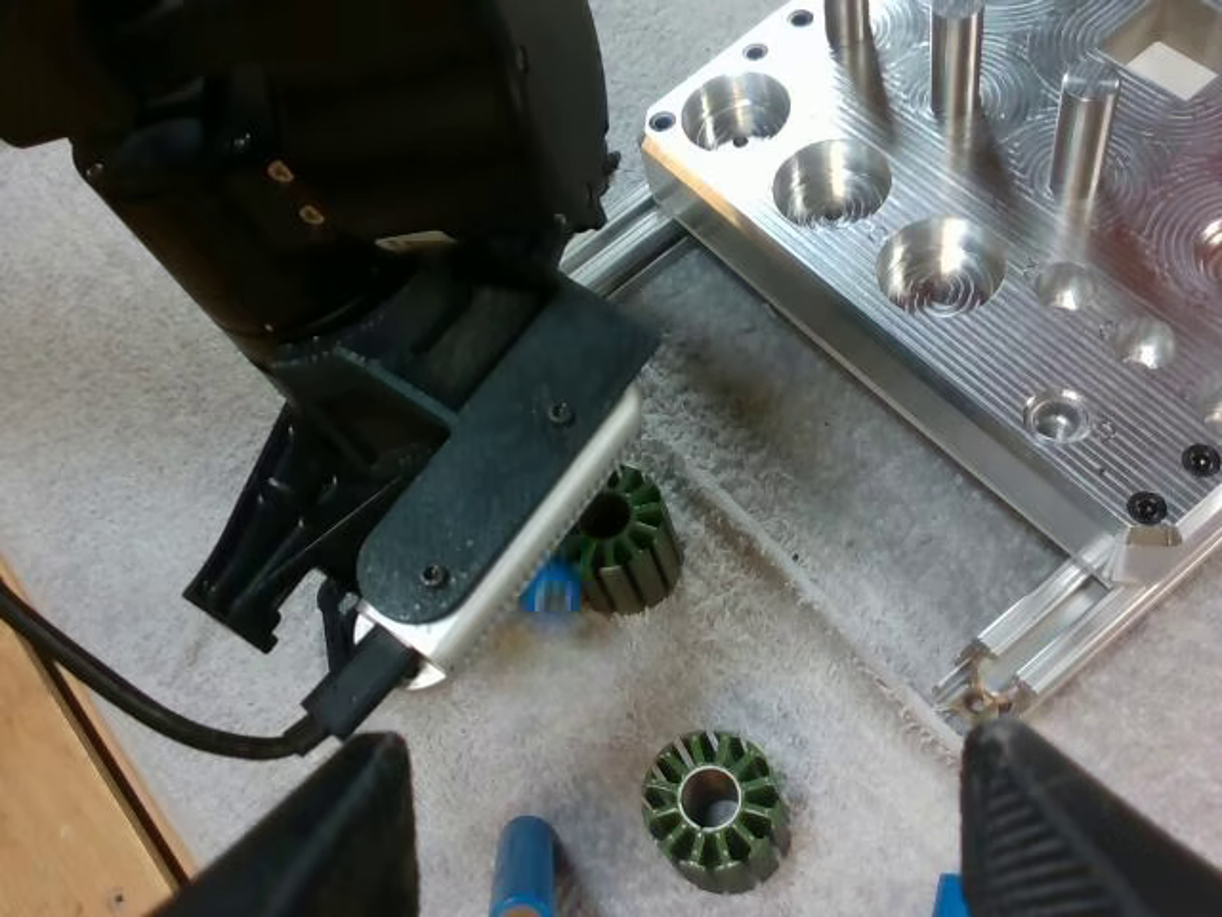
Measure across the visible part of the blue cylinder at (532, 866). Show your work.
Actual size ≈ 1.7 cm
Endpoints: (497, 866), (554, 866)
Size in pixels = 554 - 497 = 57 px
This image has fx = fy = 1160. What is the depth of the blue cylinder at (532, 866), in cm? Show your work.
Depth = focal length · actual size / size in pixels = 1160 · 1.7 / 57 = 34.6 cm
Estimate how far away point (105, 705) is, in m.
0.437
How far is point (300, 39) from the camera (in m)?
0.215
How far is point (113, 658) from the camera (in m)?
0.445
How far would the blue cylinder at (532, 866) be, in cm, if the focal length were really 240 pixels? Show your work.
Depth = focal length · actual size / size in pixels = 240 · 1.7 / 57 = 7.2 cm
